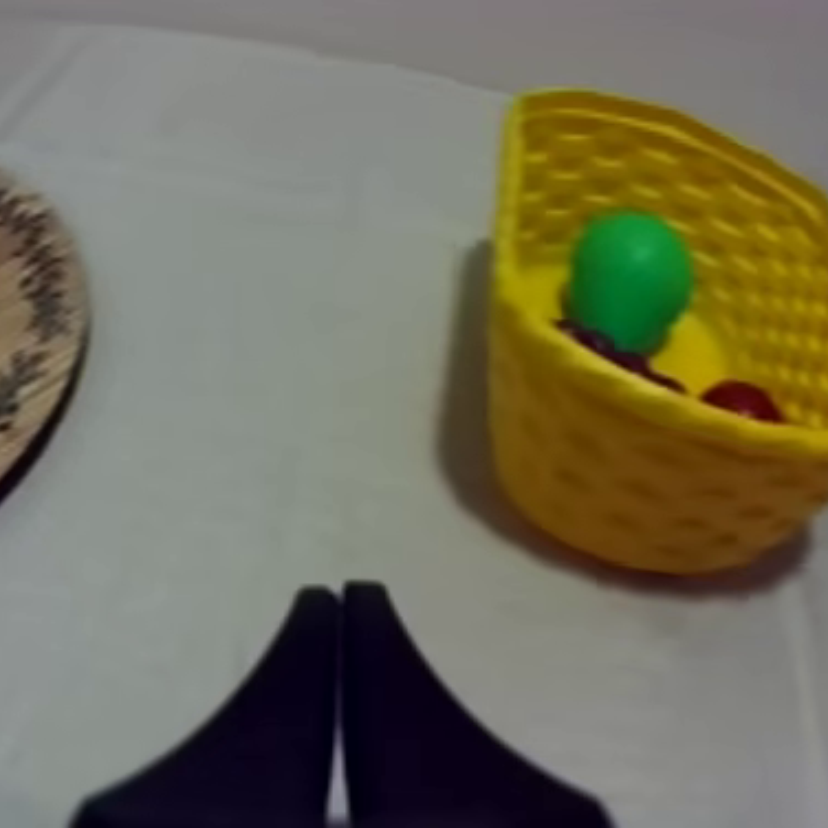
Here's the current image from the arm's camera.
Prompt: A snug case is made for the yellow basket near column 670, row 483 and another for the green fruit near column 630, row 263. Which case should the gripper reach for to store the yellow basket near column 670, row 483, the smaller box or the bigger box?
Response: the bigger box

Prompt: Is the right half of the image free of the yellow basket near column 670, row 483?
Response: no

